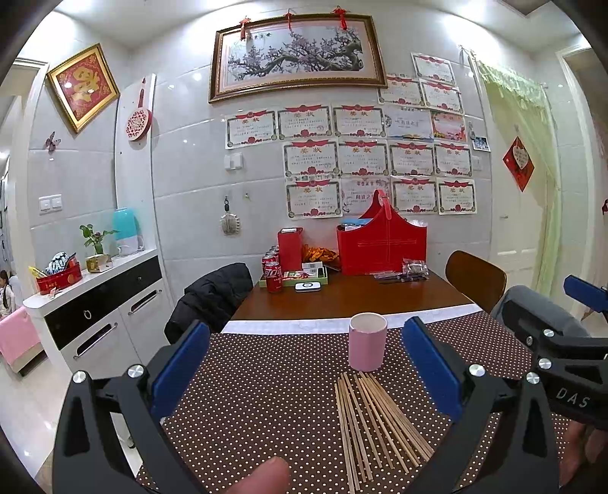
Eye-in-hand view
Question: nearer the camera? the spot at (x=235, y=303) or the spot at (x=250, y=323)
Answer: spot at (x=250, y=323)

Question: How much distance separates the camera from the spot at (x=282, y=257) in cm? No need to be exact. Number only.
Answer: 108

Question: The spot at (x=248, y=117) to the spot at (x=143, y=111), how far in cm? No need to be exact. Number only.
Answer: 71

